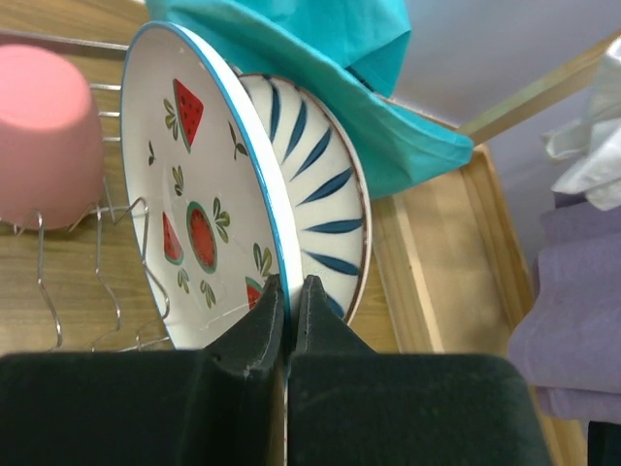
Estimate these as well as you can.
Prompt: If x were measured rightward from the left edge, which of the pink cup and the image centre would have the higher x, the centre or the object?
[A] the centre [B] the object
Response: [A] the centre

Prompt: Suppose the image is cut in two down the middle and only the left piece is saved. Is the pink cup in the saved piece?
[A] yes [B] no
Response: [A] yes

